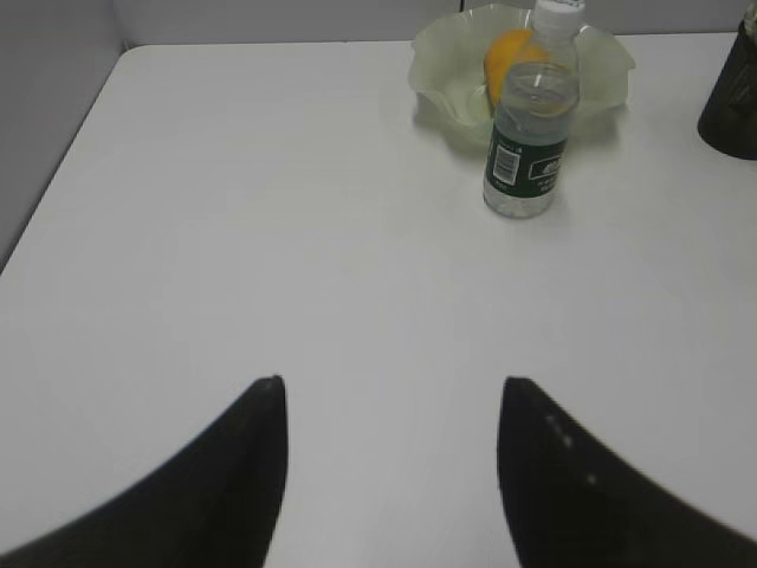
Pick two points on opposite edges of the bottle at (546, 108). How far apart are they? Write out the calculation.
True span ≈ 5.2 cm
Edge pixels: (501, 96), (572, 115)
Span in pixels = √((572 − 501)² + (115 − 96)²) = 73 px
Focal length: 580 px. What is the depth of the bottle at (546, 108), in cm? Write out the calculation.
Depth = focal length × true span ÷ span in pixels = 580 × 5.2 ÷ 73 = 41.3 cm
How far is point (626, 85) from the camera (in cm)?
52.3
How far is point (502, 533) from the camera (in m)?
0.321
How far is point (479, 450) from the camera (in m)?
0.352
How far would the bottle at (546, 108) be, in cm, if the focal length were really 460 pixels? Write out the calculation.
Depth = focal length × true span ÷ span in pixels = 460 × 5.2 ÷ 73 = 32.8 cm
